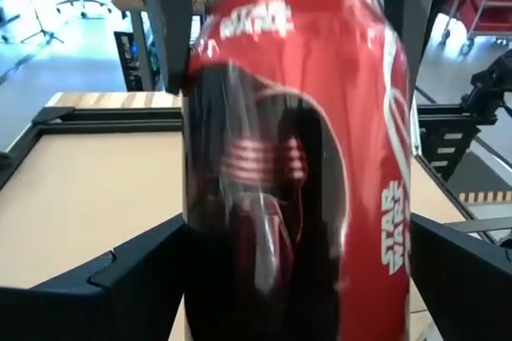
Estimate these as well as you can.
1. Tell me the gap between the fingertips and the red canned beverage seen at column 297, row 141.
2 inches
